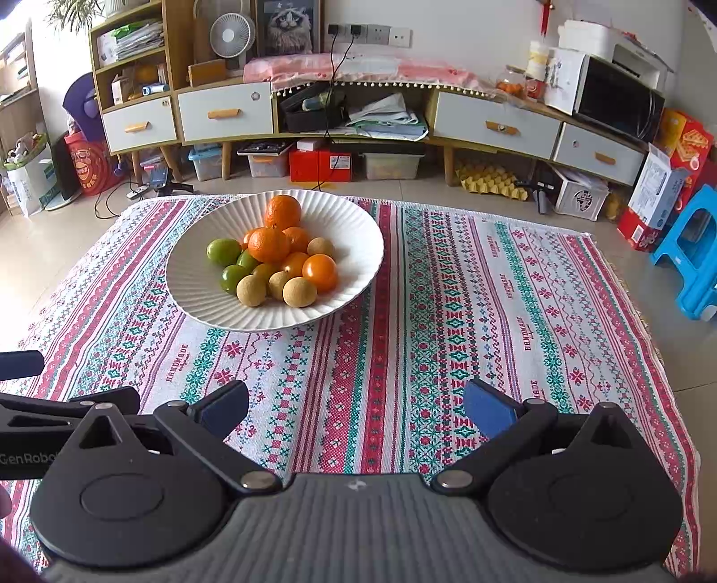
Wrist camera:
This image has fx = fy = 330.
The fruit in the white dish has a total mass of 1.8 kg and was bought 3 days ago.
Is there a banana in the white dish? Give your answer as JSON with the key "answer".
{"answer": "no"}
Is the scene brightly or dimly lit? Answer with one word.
Brightly
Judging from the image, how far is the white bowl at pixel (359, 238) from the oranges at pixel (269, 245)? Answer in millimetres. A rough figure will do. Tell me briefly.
Around 88 millimetres.
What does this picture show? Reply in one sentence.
A robot gripper is in front of a table with a patterned cloth and a white dish of round fruit, with cabinets and a microwave in the background.
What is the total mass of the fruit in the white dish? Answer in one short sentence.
The fruit has a total mass of 1.8 kg.
